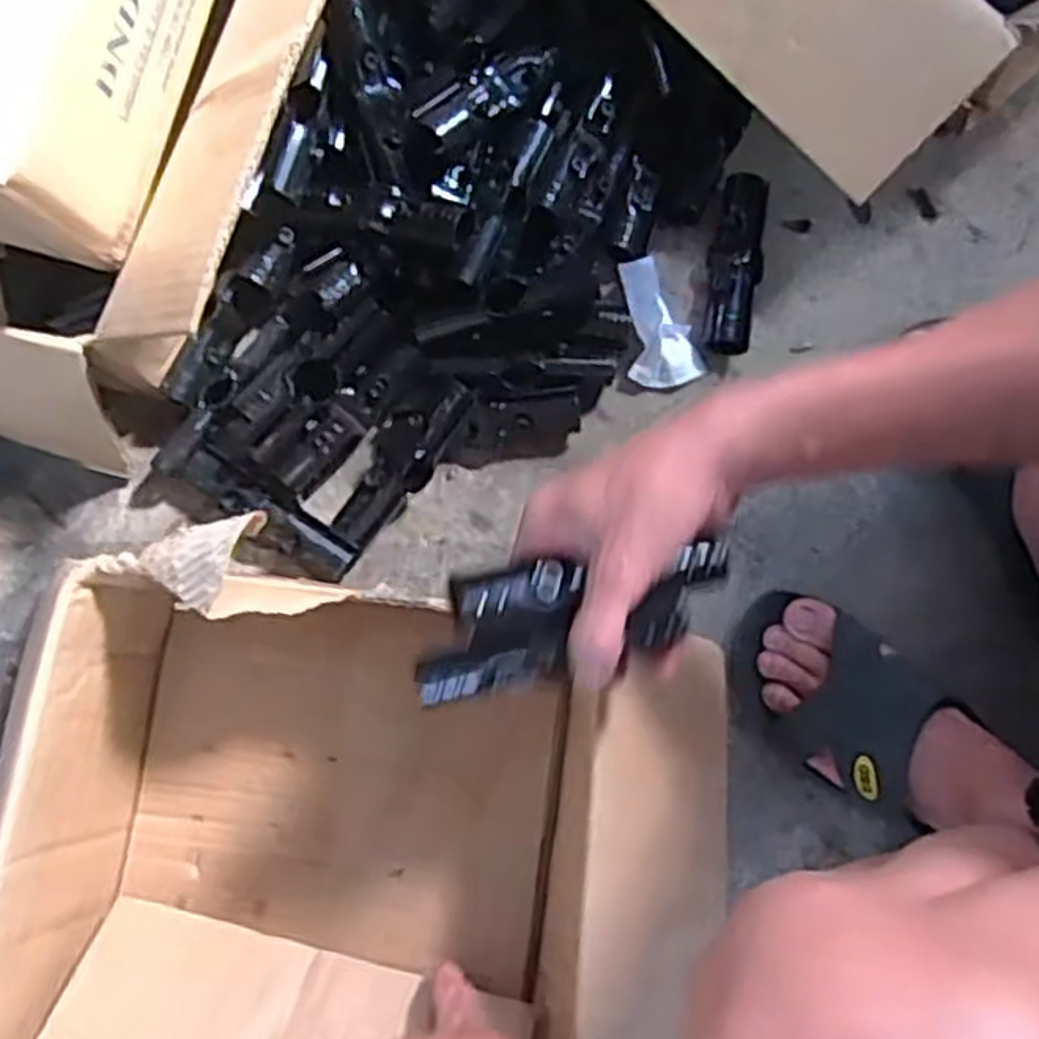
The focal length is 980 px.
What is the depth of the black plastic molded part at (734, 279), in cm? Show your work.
Endpoints: (741, 172), (726, 363)
Physical size ≈ 13.9 cm
Size in pixels = sqrt((741 - 726)^2 + (363 - 172)^2) = 192 px
Distance from the camera = focal length * physical size / size in pixels = 980 * 13.9 / 192 = 70.9 cm
